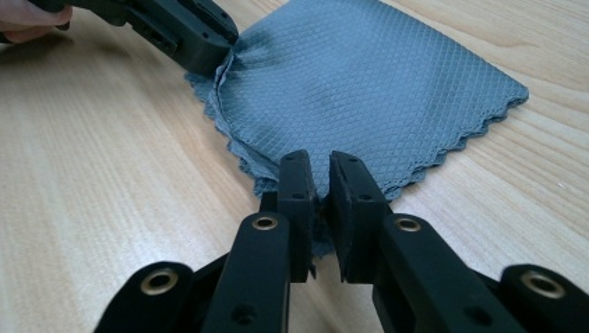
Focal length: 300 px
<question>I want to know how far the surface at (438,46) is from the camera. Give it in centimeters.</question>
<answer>14.5</answer>
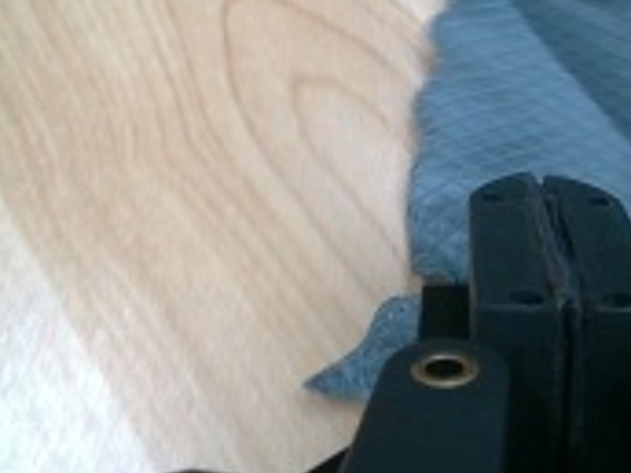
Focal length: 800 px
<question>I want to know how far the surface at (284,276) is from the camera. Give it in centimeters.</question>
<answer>11.7</answer>
